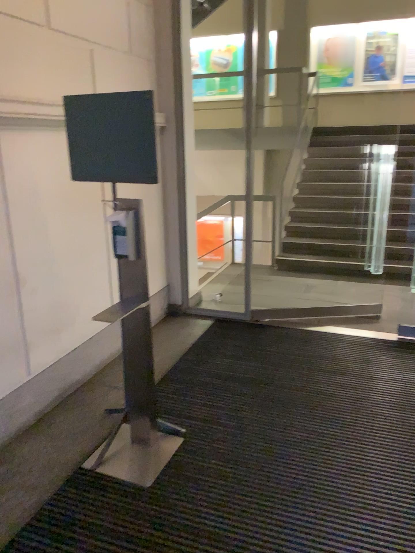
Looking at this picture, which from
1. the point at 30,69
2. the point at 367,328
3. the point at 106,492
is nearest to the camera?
the point at 106,492

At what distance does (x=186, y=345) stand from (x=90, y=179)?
187 centimetres

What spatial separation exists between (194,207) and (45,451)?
2.70 metres

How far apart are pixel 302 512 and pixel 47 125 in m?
2.36

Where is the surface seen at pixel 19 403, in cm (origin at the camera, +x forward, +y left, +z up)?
(258, 105, -75)

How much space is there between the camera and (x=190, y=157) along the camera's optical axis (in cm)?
432

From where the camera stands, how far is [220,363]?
3.44 m

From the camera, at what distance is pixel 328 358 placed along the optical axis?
11.4 feet

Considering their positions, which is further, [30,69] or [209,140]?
[209,140]

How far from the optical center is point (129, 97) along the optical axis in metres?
2.15

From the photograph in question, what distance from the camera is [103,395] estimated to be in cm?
297

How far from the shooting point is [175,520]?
2.00 metres

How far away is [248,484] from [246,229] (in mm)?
2298

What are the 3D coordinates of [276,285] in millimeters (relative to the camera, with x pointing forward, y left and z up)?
(4480, -683, -144)

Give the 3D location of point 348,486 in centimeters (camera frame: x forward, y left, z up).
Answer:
(219, -67, -103)

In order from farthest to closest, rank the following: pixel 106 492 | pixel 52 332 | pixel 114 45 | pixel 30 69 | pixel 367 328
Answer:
pixel 367 328, pixel 114 45, pixel 52 332, pixel 30 69, pixel 106 492

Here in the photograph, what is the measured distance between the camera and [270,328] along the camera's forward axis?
4043mm

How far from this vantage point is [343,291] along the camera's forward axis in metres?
4.33

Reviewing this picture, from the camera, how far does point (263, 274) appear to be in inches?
183

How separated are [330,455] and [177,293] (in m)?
2.38

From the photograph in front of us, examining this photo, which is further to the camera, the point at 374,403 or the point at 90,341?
the point at 90,341

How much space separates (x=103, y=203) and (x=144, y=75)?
1.22 metres

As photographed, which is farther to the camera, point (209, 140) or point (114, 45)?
point (209, 140)
